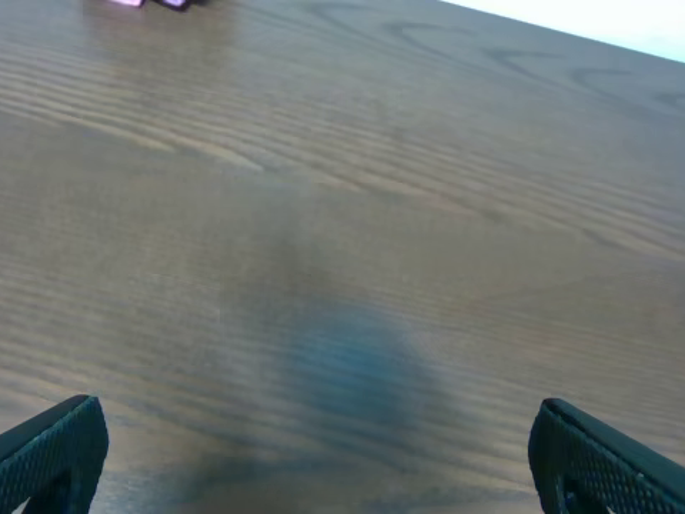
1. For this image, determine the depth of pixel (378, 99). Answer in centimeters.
40.2 centimeters
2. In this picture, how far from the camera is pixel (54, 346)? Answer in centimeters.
21.6 centimeters
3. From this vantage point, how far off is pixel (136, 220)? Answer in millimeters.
270 millimeters
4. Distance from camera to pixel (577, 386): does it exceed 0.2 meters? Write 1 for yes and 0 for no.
1
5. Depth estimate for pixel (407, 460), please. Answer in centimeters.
22.4 centimeters
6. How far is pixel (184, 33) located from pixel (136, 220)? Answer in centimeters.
21.7 centimeters
